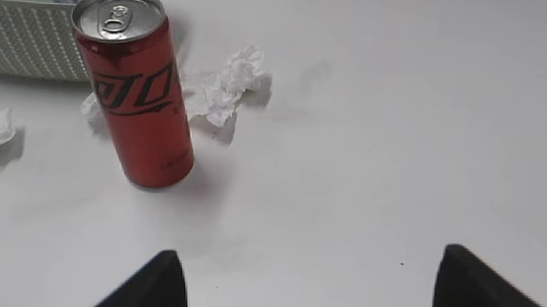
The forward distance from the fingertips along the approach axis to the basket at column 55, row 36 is 32.5 cm.
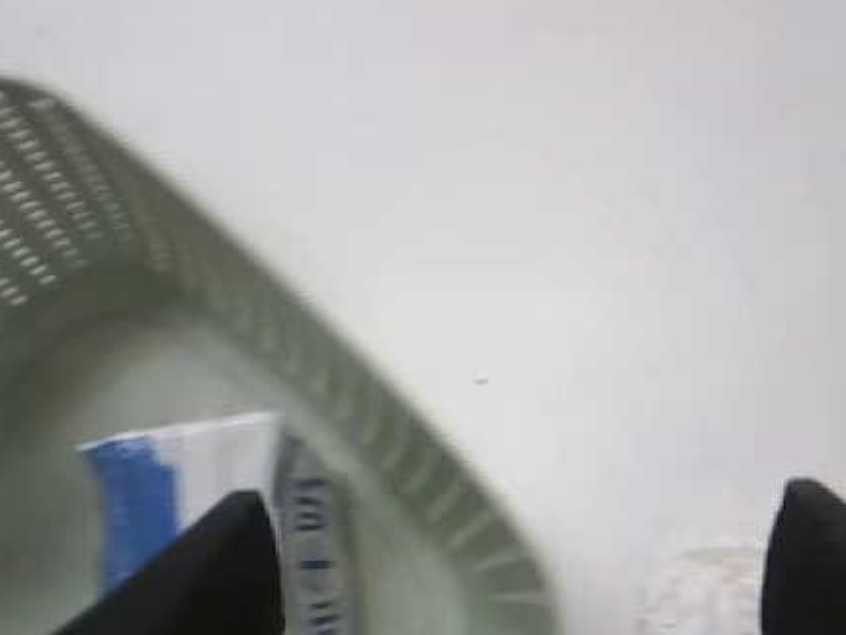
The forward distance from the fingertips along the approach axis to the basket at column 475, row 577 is 17.8 cm.
